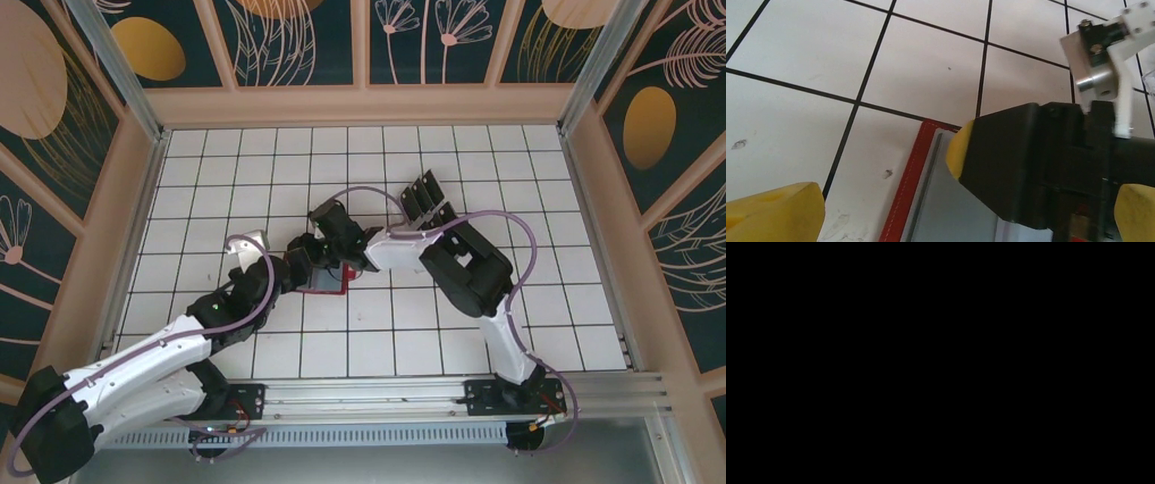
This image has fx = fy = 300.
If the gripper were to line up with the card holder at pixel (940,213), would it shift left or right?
Left, as far as I can tell.
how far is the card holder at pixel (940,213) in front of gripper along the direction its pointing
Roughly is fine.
Looks like 3 inches.
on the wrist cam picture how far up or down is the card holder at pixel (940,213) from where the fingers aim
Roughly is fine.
Roughly 4 inches down.
